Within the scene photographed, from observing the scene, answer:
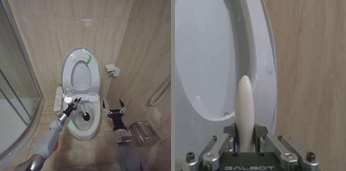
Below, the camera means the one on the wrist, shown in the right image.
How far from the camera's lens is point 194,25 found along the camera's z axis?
14.21 inches

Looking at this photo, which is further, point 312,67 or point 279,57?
point 279,57

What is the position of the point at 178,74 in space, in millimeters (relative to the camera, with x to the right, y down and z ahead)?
(-120, -11, 246)

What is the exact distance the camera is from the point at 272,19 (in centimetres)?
92.3

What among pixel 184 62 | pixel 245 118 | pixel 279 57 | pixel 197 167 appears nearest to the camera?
pixel 197 167

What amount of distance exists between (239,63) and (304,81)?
1.251ft

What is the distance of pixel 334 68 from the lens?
70.0 cm

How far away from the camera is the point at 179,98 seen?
254 millimetres

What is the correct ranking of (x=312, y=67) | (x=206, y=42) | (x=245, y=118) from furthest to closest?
1. (x=312, y=67)
2. (x=206, y=42)
3. (x=245, y=118)

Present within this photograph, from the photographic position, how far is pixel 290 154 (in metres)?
0.134

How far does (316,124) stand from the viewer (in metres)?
0.691

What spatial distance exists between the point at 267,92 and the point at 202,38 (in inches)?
6.81

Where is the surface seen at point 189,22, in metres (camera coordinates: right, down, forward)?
(-0.148, -0.098, 0.350)

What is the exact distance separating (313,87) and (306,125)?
11.4 cm

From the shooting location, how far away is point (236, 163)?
12.9 cm

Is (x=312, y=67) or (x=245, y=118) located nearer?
(x=245, y=118)

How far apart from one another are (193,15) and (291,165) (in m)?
0.326

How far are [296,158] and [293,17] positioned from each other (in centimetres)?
79.0

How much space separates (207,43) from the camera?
387mm

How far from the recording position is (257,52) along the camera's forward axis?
0.412 meters

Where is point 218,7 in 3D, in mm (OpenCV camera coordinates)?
(-103, -145, 424)

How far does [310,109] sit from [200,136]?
1.658ft
